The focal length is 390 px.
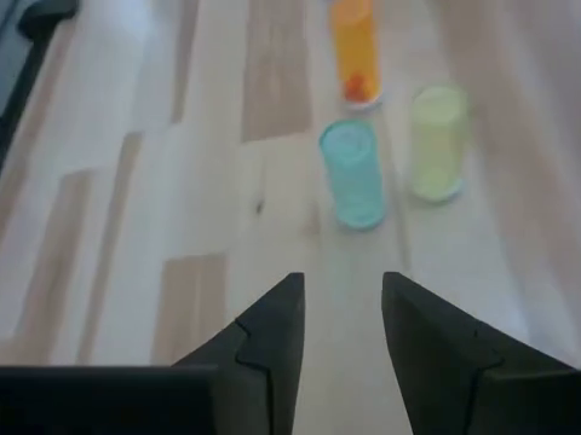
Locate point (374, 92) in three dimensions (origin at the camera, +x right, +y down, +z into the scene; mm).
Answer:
(50, -74, 232)

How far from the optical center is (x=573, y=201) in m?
0.18

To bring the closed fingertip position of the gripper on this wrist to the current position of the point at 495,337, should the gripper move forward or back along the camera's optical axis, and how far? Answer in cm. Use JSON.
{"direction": "back", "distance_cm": 4.2}

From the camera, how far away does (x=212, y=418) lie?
3.7 centimetres

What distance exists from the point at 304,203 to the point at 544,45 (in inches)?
6.84

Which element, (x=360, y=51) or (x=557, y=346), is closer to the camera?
(x=557, y=346)

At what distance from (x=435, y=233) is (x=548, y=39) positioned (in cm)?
14.8

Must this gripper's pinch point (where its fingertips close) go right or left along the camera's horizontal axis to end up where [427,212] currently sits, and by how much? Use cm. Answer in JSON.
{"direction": "right", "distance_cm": 5.5}

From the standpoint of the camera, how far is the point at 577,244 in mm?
173

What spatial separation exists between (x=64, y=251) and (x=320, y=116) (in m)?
0.18

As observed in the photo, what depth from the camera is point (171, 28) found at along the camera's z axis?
326 millimetres

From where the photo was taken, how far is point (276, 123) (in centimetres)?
25.0

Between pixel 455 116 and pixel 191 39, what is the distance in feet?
0.78

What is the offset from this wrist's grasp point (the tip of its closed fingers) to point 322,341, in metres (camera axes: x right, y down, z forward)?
(0.000, 0.038, 0.073)

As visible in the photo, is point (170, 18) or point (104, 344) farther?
point (170, 18)

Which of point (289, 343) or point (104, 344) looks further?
point (104, 344)

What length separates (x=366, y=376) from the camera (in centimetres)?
17.0

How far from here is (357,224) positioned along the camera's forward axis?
0.657 ft

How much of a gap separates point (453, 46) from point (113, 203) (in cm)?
23.7

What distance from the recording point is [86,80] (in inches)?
12.61

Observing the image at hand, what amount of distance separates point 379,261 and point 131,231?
14.7 centimetres

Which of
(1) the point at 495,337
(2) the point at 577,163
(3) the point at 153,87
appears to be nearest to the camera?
(1) the point at 495,337

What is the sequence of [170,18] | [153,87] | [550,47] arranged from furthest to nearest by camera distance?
[170,18]
[153,87]
[550,47]

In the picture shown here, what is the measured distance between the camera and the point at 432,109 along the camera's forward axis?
154mm

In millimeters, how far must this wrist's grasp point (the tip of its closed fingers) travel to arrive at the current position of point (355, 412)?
86

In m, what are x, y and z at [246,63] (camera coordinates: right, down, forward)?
(-0.031, -0.111, 0.284)

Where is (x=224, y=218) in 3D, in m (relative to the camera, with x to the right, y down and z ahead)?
(-0.037, 0.000, 0.227)
